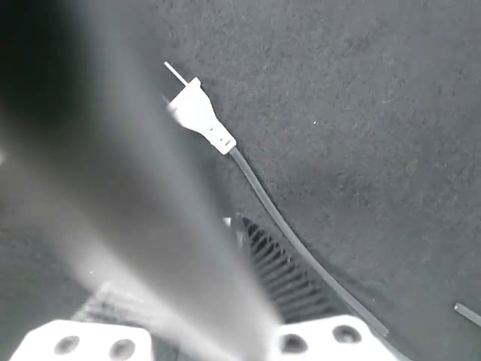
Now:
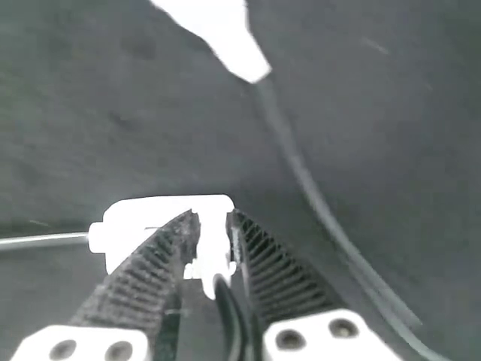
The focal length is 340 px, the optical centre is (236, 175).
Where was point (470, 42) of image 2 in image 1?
[383, 110]
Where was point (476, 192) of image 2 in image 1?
[415, 216]
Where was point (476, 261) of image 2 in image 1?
[429, 270]
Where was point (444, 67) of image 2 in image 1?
[368, 130]
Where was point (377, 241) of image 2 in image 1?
[346, 262]
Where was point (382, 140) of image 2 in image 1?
[334, 185]
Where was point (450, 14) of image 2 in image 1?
[365, 94]
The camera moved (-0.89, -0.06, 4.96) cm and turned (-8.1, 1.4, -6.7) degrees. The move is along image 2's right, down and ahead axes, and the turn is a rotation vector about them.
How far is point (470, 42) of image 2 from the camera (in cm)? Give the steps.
In image 1: (383, 110)
Lens distortion: small
Without the rotation = (383, 110) rotated by (8.1, -1.4, 6.7) degrees = (388, 77)
Disparity in x = 388 - 470 = -82 px
Pixels from centre = 388 - 236 = 152 px
Depth = (focal length * move right - pixels from centre * move ahead) / disparity = (340 * (-0.89) - 152 * 4.96) / (-82) = (-302.6 - 753.92) / (-82) = -1056.52 / (-82) = 12.9 cm
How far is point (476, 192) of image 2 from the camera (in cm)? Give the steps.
In image 1: (415, 216)
Lens distortion: small
Without the rotation = (415, 216) rotated by (8.1, -1.4, 6.7) degrees = (400, 187)
Disparity in x = 400 - 476 = -76 px
Pixels from centre = 400 - 236 = 164 px
Depth = (focal length * move right - pixels from centre * move ahead) / disparity = (340 * (-0.89) - 164 * 4.96) / (-76) = (-302.6 - 813.44) / (-76) = -1116.04 / (-76) = 14.7 cm
